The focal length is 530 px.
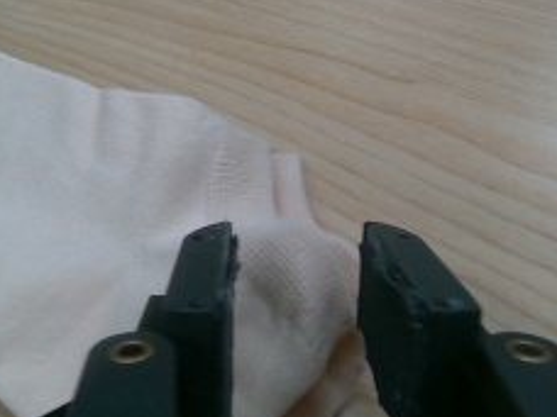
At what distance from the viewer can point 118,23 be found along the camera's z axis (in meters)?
0.209

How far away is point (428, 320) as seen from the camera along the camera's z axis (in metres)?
0.072

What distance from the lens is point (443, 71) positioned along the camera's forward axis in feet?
0.586

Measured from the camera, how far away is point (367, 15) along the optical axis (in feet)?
0.656

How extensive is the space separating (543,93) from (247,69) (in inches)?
3.75

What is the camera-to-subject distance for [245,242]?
0.103m

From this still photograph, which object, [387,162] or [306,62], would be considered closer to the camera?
[387,162]

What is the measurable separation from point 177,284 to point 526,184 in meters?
0.112

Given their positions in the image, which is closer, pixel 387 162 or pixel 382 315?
pixel 382 315

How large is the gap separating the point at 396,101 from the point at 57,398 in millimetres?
130

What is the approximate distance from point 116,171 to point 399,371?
95mm

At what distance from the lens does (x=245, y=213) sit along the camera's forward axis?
0.125 metres

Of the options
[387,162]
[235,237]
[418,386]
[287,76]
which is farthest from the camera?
[287,76]

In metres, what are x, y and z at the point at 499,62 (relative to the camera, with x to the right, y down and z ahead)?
(0.072, -0.048, 0.180)

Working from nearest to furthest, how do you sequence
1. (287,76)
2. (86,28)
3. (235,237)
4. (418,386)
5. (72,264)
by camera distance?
1. (418,386)
2. (235,237)
3. (72,264)
4. (287,76)
5. (86,28)

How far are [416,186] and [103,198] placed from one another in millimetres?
86

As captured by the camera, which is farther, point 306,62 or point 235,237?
point 306,62

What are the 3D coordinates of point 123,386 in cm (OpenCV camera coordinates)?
(-1.8, 2.1, 6.0)

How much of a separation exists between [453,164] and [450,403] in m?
0.094

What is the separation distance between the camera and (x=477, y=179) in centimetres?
15.2

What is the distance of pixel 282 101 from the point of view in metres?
0.176

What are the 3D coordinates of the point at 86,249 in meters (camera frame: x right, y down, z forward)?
(-0.047, 0.010, 0.126)

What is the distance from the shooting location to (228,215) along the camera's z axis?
0.126 metres
